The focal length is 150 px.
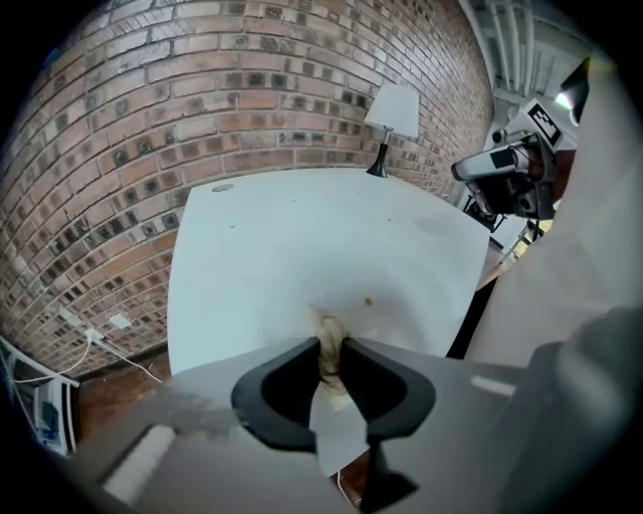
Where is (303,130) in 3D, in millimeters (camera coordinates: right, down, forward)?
(-75, -453, 414)

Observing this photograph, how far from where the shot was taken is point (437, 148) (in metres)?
0.88

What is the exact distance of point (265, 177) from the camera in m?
0.41

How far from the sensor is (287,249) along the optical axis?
18.5 cm

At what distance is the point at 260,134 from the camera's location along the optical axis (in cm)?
35.6

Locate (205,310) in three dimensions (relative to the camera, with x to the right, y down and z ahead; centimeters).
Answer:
(-11.1, 4.4, 11.5)

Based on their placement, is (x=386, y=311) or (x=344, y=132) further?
(x=344, y=132)

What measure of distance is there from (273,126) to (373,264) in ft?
1.67

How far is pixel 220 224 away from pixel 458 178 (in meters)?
0.35

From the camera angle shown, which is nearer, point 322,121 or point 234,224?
point 234,224

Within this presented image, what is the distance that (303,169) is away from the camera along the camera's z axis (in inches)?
20.13

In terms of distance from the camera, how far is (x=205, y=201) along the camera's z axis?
27.0 centimetres

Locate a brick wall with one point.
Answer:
(201,101)

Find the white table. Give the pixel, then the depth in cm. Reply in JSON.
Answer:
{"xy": [281, 242], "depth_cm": 19.4}

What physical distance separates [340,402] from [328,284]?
0.11 meters

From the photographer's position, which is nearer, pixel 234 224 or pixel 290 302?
pixel 290 302

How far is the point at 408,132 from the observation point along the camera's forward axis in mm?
416

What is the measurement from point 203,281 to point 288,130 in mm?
519

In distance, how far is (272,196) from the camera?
11.81 inches
